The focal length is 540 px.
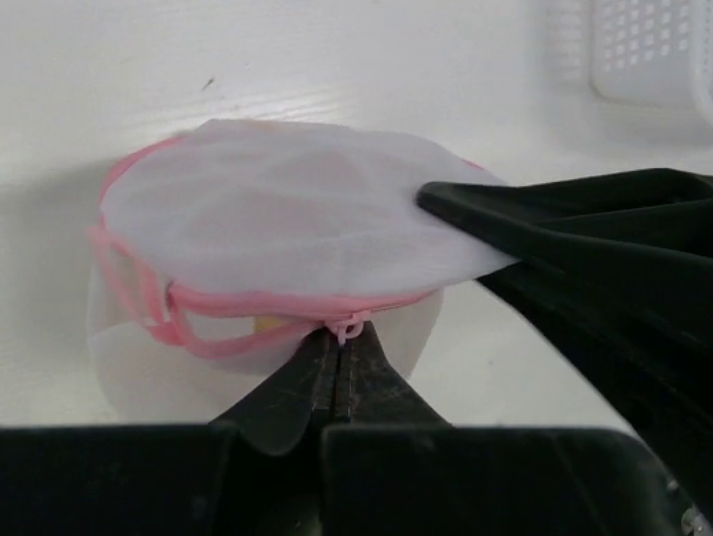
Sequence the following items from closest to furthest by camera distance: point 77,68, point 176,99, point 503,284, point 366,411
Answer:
1. point 366,411
2. point 503,284
3. point 77,68
4. point 176,99

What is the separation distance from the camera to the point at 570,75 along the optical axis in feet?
1.373

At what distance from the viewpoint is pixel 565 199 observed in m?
0.150

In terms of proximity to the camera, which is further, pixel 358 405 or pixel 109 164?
pixel 109 164

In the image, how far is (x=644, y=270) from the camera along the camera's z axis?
111 mm

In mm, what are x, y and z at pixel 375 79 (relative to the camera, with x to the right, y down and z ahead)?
(11, -115, 327)

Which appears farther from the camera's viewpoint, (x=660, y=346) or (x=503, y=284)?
(x=503, y=284)

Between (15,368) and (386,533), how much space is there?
0.880ft

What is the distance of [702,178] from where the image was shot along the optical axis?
0.146 m

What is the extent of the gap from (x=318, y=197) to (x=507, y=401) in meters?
0.324

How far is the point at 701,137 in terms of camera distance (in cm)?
52.4

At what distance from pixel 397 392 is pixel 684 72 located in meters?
0.357

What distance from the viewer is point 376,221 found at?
140mm

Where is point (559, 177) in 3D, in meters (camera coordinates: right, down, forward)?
(0.161, -0.072, 0.423)

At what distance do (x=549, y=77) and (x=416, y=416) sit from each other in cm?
39.3

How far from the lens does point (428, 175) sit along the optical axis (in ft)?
0.526

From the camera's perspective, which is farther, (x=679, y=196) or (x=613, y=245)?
(x=679, y=196)

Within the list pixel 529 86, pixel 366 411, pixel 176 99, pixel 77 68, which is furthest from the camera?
pixel 529 86

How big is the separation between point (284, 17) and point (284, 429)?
0.897 ft

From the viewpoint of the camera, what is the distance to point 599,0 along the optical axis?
412 millimetres

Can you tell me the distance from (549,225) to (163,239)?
0.100 m

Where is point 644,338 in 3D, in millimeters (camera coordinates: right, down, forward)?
(62, 15, 113)

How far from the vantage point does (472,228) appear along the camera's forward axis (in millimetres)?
139
